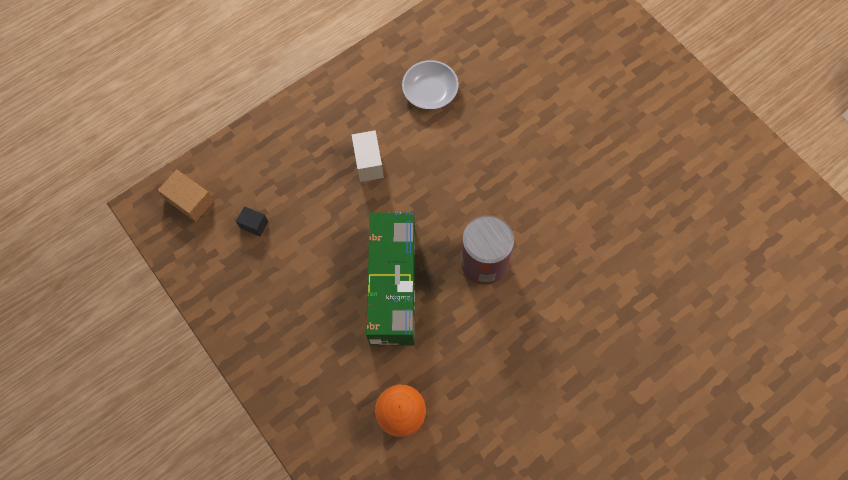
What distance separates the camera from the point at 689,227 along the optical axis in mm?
1239

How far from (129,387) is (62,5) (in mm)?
1254

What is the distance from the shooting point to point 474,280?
1.200 meters

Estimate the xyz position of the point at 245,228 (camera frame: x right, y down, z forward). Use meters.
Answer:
(-0.283, -0.018, 1.237)

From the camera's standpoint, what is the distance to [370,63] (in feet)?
4.451

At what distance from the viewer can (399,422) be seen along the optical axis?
1078mm

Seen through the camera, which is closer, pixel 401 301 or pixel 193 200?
pixel 401 301

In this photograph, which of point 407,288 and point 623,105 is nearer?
point 407,288

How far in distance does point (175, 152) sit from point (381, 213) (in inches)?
50.27

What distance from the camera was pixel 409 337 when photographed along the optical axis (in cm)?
113.0

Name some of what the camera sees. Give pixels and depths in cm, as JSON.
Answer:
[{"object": "can", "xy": [486, 249], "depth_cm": 111.5}, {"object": "bowl", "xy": [430, 84], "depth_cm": 133.5}]

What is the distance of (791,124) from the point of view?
225.6 centimetres

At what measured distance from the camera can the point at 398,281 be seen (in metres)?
1.144

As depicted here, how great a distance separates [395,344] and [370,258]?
0.445ft

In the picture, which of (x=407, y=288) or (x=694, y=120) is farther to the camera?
(x=694, y=120)

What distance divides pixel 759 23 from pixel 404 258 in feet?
5.760

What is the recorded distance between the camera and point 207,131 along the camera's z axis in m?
2.280

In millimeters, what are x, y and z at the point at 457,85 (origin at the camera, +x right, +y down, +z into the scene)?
(56, -261, 1314)
